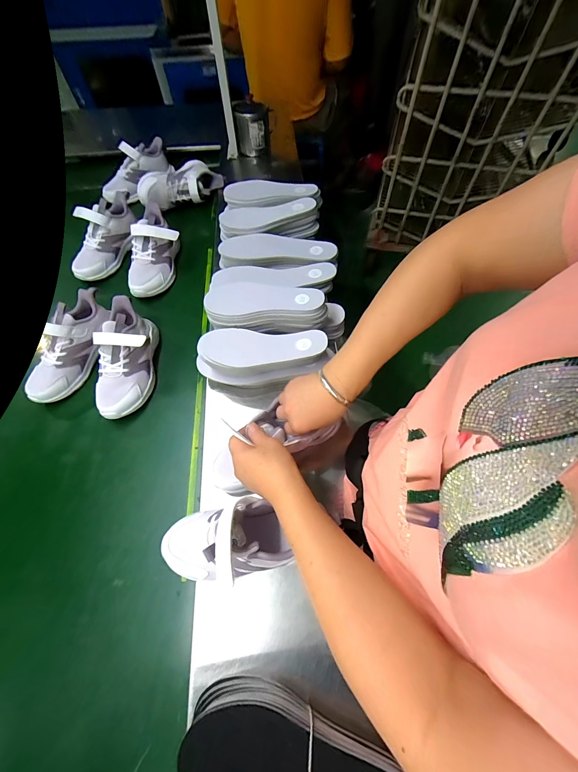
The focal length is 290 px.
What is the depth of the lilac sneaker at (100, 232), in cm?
66.8
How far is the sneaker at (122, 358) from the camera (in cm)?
50.8
